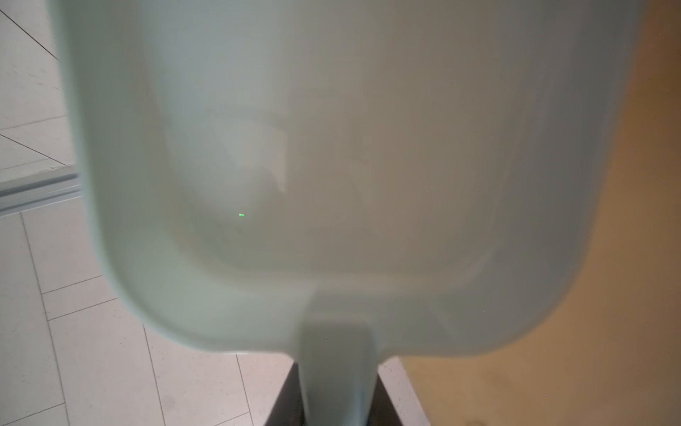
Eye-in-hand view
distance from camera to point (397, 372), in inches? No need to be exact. 15 inches.
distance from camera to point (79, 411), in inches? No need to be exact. 13 inches.
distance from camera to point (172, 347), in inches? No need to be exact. 14 inches.
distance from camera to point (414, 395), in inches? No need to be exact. 14 inches.
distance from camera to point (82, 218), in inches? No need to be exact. 14 inches.
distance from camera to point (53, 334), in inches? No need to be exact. 14 inches.
